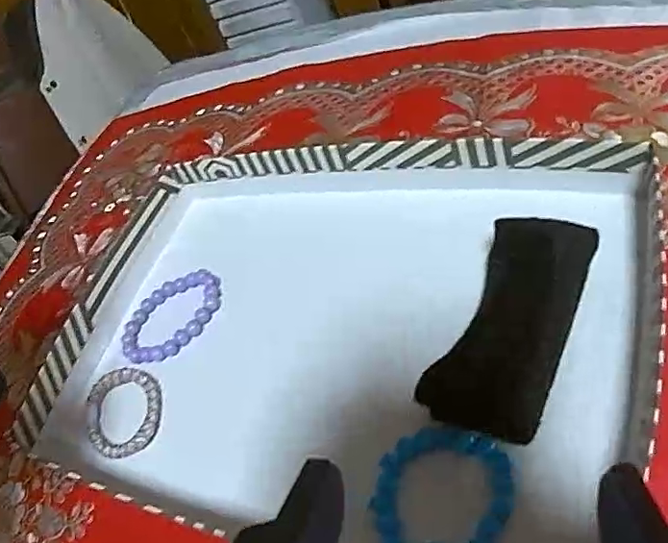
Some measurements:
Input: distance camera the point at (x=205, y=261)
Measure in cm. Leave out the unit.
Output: 38.6
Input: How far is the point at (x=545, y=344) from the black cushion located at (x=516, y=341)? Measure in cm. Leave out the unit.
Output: 1.2
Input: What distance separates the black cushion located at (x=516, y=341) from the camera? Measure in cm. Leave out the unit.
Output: 22.5
